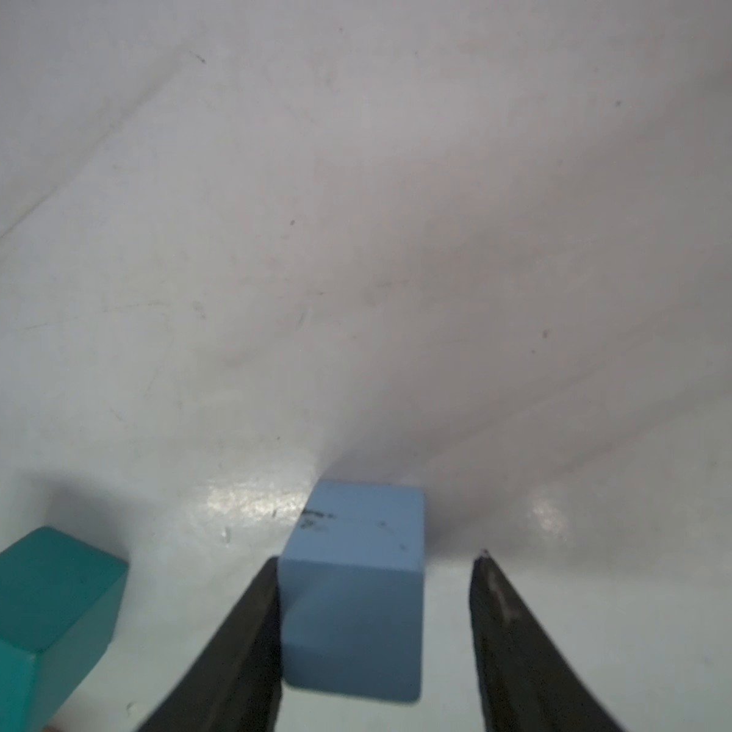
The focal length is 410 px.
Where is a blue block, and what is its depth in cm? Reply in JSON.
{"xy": [352, 555], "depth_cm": 8.4}
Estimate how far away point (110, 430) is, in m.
0.114
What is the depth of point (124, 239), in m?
0.104
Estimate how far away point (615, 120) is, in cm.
8.8
